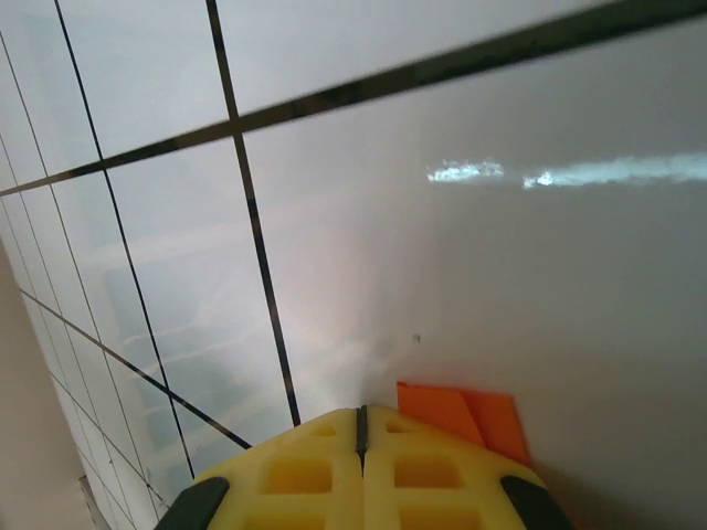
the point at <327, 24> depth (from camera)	7.1 centimetres
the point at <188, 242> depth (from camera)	13.3 centimetres
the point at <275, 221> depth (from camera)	9.7 centimetres
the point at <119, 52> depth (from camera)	12.8 centimetres
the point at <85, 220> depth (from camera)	20.8 centimetres
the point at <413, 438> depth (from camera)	7.4 centimetres
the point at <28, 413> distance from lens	57.7 centimetres
